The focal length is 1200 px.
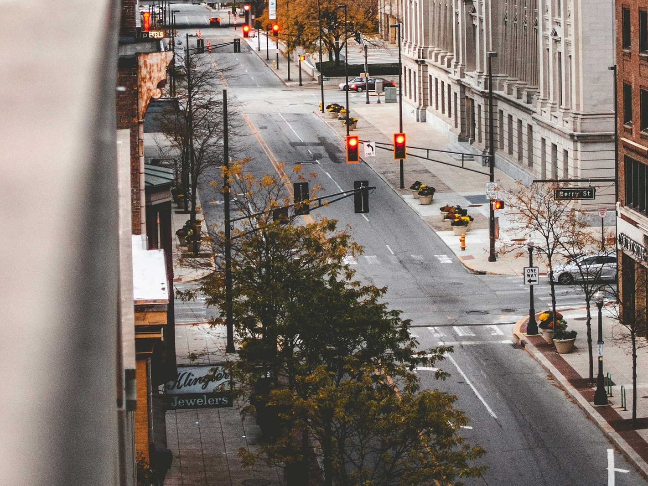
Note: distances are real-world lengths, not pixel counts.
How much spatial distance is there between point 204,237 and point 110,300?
132 feet

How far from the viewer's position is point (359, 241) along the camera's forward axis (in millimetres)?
63142

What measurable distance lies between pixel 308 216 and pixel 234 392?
40015mm

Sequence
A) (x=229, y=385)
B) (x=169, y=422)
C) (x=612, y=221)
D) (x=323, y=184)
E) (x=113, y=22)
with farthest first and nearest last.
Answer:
(x=323, y=184)
(x=612, y=221)
(x=169, y=422)
(x=229, y=385)
(x=113, y=22)

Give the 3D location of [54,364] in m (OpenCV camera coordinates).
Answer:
(-0.19, 0.09, 0.85)

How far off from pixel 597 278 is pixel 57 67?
43398mm

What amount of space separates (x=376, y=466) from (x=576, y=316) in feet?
81.3

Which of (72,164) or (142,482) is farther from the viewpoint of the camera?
(142,482)

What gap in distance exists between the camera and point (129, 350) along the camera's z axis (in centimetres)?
834

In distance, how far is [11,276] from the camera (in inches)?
36.0

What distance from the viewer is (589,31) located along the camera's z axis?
61350 millimetres

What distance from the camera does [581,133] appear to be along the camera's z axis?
62.4m

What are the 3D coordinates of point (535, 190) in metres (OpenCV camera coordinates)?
(10.41, -2.57, 59.22)

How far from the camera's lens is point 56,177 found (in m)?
1.17

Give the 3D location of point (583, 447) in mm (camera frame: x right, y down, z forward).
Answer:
(7620, 6031, 35340)

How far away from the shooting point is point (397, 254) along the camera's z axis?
6103 cm

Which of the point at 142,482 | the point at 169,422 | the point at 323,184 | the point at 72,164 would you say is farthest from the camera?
the point at 323,184

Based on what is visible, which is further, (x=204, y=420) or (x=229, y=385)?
(x=204, y=420)

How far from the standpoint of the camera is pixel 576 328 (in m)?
48.3

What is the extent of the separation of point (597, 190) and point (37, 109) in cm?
6262

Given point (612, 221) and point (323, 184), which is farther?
point (323, 184)

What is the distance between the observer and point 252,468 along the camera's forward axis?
33.7 metres

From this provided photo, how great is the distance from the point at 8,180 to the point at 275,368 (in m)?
29.7
